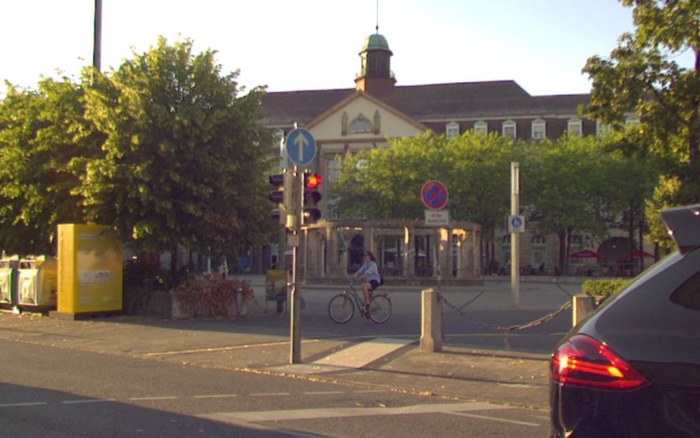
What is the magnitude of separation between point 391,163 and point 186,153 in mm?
45351

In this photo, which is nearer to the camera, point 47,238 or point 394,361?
point 394,361

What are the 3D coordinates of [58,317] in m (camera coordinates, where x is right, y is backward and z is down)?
(-7.59, -19.76, 2.48)

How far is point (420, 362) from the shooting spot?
486 inches

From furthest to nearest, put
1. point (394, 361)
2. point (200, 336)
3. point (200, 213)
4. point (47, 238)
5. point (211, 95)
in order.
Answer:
point (47, 238) > point (211, 95) > point (200, 213) > point (200, 336) > point (394, 361)

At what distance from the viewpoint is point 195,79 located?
22.0m

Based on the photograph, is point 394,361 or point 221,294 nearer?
point 394,361

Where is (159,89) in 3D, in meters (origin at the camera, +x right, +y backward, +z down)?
(-5.08, -20.32, -3.34)

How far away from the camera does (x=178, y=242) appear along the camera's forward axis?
19994mm

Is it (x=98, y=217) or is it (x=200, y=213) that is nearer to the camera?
(x=200, y=213)

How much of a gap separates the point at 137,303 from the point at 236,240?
316 centimetres

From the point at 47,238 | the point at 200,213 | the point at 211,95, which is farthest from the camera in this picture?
the point at 47,238

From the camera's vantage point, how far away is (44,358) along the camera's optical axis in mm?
12556

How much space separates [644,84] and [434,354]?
291 inches

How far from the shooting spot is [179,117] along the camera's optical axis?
1856 cm

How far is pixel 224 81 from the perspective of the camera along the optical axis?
66.6 ft

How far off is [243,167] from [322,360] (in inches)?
352

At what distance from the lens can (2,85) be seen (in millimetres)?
25650

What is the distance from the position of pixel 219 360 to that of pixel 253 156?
885 cm

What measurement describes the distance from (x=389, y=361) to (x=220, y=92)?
10.5 m

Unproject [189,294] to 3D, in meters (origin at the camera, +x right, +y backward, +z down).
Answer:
(-4.28, -20.28, 1.96)

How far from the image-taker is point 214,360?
1297cm

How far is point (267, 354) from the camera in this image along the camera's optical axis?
1368cm
